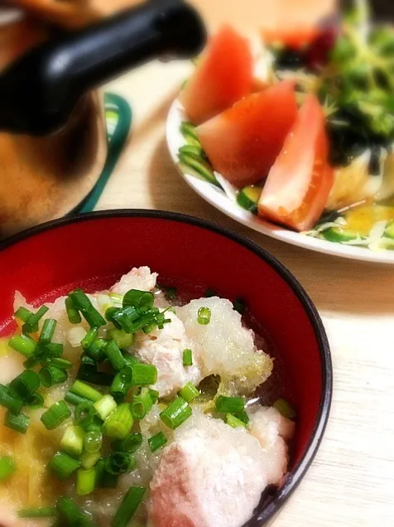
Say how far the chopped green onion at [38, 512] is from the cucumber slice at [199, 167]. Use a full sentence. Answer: The cucumber slice at [199, 167] lies at a distance from the chopped green onion at [38, 512] of about 16.4 cm.
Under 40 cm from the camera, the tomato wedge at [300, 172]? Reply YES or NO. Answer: YES
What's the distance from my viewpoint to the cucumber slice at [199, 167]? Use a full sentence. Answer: Relative to the camera, the cucumber slice at [199, 167] sits at a depth of 34.1 cm.
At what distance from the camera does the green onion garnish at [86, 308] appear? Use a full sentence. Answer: In camera coordinates, the green onion garnish at [86, 308] has a depth of 25.9 cm.
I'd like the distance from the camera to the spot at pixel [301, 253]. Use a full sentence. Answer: Along the camera's viewing axis, the spot at pixel [301, 253] is 32.0 cm out.
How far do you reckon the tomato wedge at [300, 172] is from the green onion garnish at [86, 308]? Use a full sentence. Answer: The real-world distance between the tomato wedge at [300, 172] and the green onion garnish at [86, 308] is approximately 11.4 cm.
